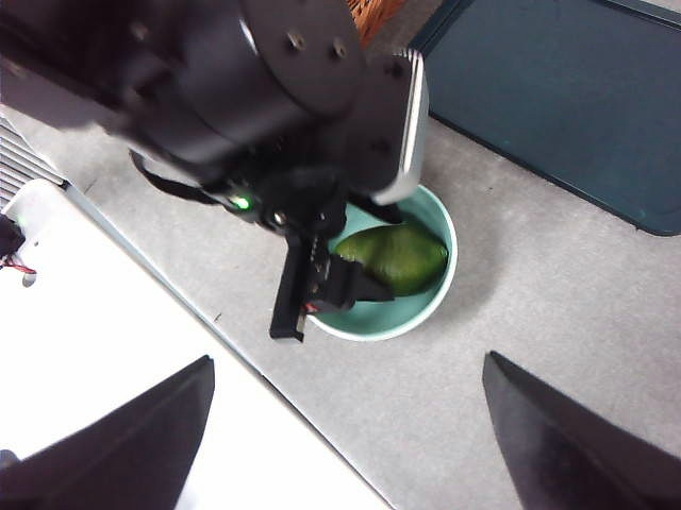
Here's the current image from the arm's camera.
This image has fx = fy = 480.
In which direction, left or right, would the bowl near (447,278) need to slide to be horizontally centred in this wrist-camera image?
left
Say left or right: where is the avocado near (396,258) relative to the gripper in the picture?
right
